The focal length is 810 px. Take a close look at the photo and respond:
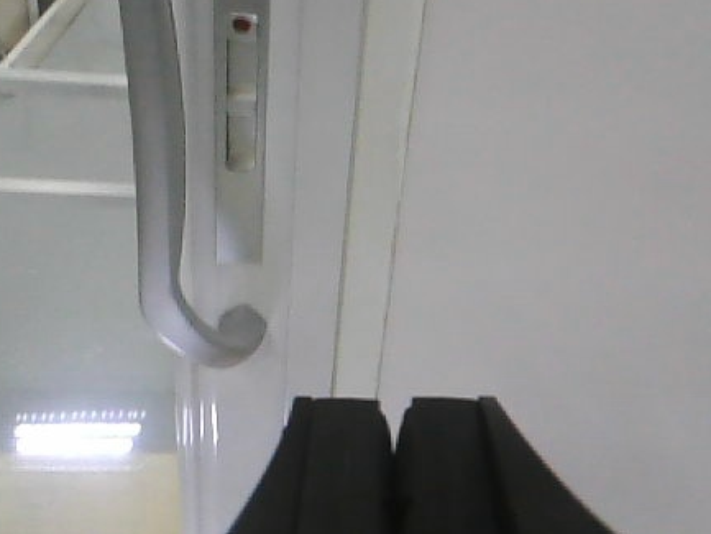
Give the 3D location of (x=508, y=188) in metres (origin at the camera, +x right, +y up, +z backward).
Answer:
(0.093, 0.048, -0.490)

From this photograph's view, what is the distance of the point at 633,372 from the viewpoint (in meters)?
0.575

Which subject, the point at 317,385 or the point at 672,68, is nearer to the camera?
the point at 672,68

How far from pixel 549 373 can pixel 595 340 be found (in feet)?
0.133

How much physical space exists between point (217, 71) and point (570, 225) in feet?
0.770

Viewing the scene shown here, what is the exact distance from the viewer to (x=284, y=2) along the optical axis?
40.9 cm

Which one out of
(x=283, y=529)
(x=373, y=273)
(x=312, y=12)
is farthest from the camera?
(x=373, y=273)

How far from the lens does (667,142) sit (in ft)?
1.564

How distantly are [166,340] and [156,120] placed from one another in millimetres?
130

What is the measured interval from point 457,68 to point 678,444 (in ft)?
1.153

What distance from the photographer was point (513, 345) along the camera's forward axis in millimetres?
559

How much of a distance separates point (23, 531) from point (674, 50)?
46.75 inches

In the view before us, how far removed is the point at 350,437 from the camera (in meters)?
0.104

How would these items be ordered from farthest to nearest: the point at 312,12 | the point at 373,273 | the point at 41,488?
the point at 41,488 → the point at 373,273 → the point at 312,12

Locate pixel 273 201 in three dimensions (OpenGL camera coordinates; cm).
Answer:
(-4.7, 3.8, -47.3)

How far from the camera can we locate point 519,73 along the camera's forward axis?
0.449m

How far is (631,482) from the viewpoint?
24.98 inches

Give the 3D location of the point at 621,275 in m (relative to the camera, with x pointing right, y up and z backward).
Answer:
(0.176, -0.005, -0.530)

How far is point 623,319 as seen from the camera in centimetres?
55.0

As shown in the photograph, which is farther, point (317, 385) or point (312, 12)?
point (317, 385)

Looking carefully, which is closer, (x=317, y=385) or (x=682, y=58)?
(x=682, y=58)

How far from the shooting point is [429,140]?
1.539 ft

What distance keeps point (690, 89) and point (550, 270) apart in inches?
5.49
